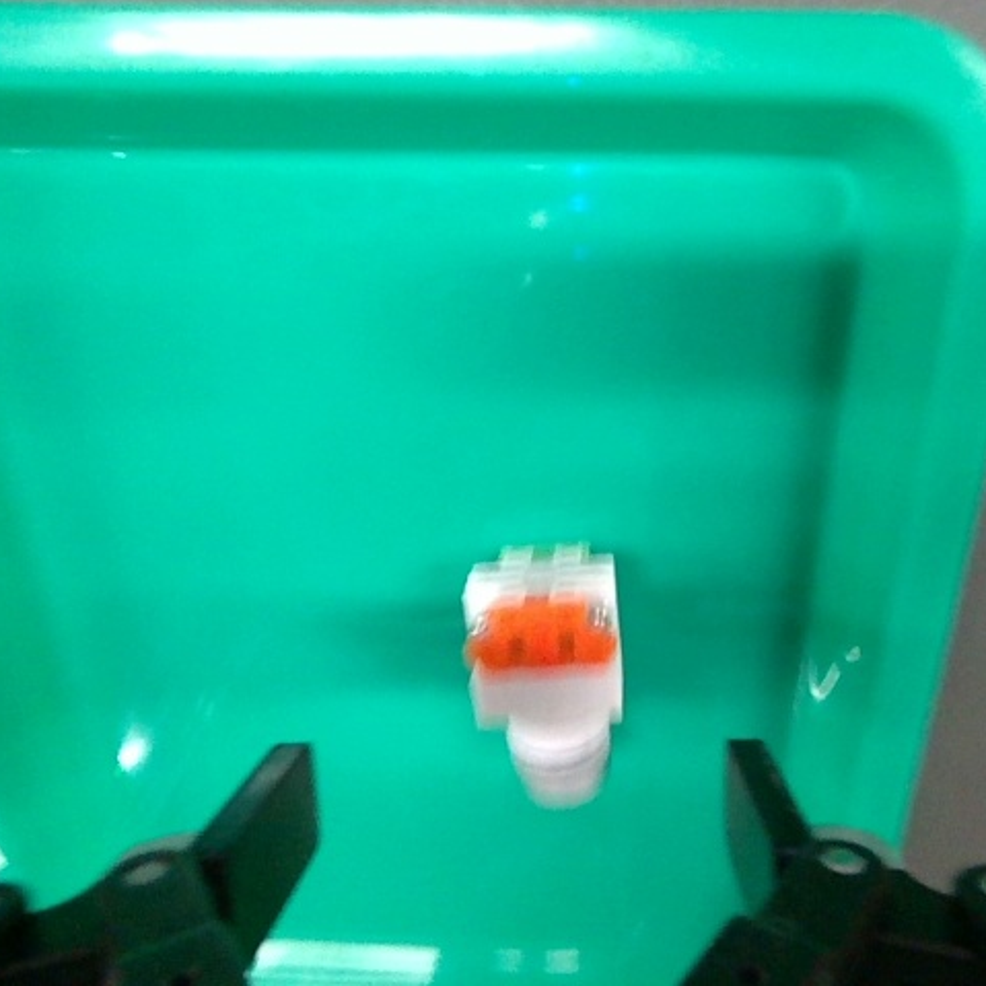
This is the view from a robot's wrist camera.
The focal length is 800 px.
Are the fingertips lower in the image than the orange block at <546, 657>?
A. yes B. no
A.

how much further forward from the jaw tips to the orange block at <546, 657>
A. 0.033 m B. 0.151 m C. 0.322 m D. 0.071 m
A.

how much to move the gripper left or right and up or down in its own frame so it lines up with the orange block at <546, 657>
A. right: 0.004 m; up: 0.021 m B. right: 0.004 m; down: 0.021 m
A.

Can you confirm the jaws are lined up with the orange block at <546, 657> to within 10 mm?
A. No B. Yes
A.

